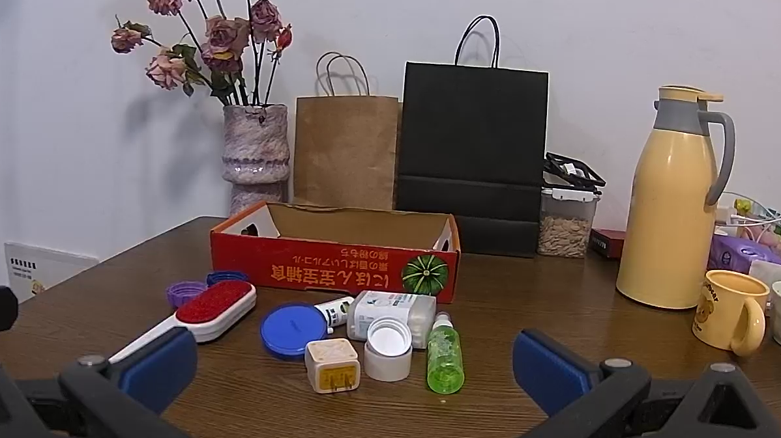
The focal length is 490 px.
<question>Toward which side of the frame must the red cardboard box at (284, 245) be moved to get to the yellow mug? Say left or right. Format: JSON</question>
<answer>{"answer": "right"}</answer>
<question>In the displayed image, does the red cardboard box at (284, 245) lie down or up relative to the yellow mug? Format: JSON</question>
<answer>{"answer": "up"}</answer>
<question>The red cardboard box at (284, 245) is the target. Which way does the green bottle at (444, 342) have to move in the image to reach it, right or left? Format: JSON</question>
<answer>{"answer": "left"}</answer>
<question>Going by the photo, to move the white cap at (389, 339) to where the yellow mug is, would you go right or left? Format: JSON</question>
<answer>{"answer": "right"}</answer>
